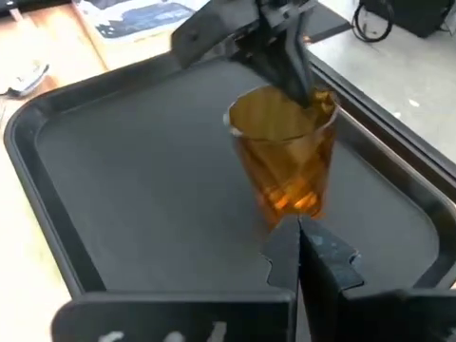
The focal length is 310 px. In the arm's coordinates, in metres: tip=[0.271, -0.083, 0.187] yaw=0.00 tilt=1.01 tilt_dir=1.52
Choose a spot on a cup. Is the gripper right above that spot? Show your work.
Cup: at (287, 162)
Going straight down, the gripper lands at: (263, 332)
Gap right in the picture ≈ 0.011 m
Gap up in the picture ≈ 0.108 m
Picture right, in the arm's axes = (cos(yaw), sin(yaw)) = (cos(0.00), sin(0.00)) = (1.000, 0.000)
Picture up, in the arm's axes = (-sin(yaw), cos(yaw)) = (0.000, 1.000)
Move = gap right × picture right + gap up × picture up = 0.011 × (1.000, 0.000) + 0.108 × (0.000, 1.000) = (0.011, 0.108) m
New position = tip + move = (0.271, -0.083) + (0.011, 0.108) = (0.282, 0.025) m
Distance to move = √(0.011² + 0.108²) = 0.109 m
Lined up (within 0.02 m)? 0.109 ≥ 0.02, so no
